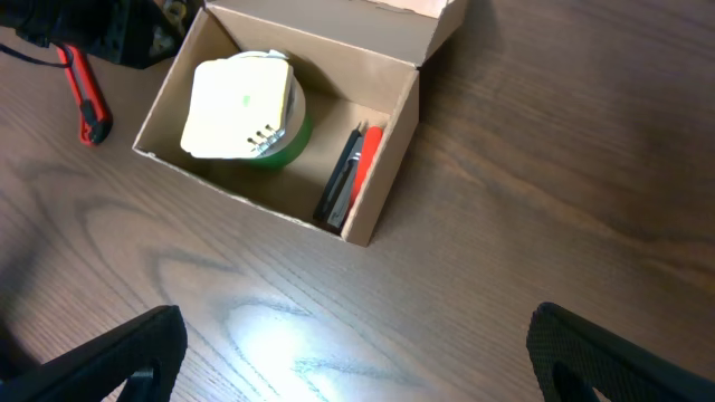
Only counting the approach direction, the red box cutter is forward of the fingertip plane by 0.34 m.
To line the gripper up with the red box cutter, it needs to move 0.30 m left.
